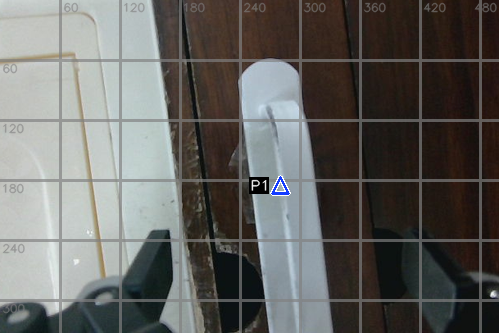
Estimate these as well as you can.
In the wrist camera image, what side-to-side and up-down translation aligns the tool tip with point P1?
2 millimeters left / 20 millimeters up.
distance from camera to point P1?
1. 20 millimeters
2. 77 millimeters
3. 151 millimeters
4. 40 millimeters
3
